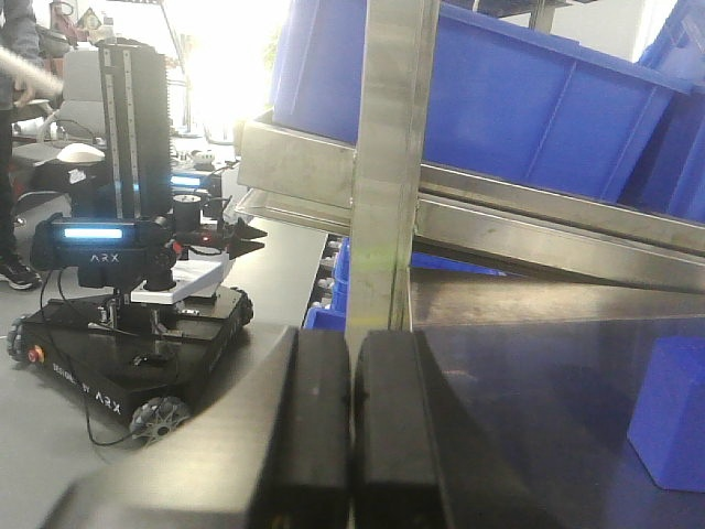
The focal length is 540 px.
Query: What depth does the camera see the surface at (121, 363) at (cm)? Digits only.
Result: 146.5
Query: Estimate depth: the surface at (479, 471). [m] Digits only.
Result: 0.072
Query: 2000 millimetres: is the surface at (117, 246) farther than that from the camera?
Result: nope
